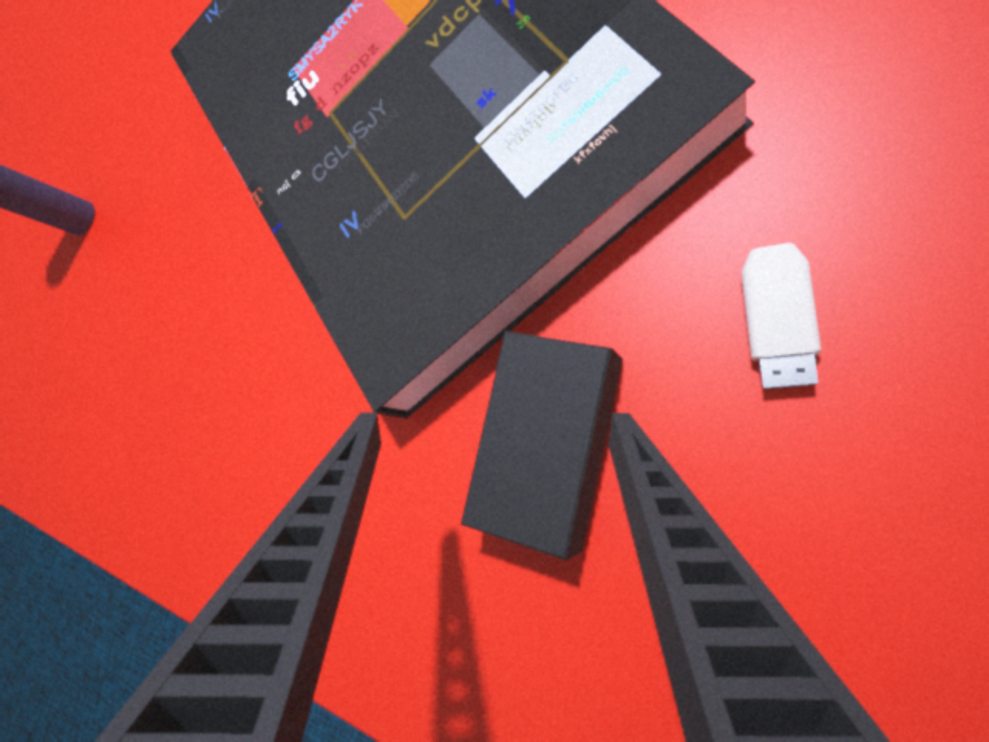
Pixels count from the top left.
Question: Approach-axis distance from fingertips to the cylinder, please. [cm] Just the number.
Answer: 18

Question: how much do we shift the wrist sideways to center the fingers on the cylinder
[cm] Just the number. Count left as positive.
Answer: +24

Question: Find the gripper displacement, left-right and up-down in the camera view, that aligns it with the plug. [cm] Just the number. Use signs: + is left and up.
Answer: -8, +2

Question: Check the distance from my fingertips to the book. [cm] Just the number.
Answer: 11

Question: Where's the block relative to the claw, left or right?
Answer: right

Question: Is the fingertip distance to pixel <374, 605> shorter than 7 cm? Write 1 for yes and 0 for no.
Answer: 0

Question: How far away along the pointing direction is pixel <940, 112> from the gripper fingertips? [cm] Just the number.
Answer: 6

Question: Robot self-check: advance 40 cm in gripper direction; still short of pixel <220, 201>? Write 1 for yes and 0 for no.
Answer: 0

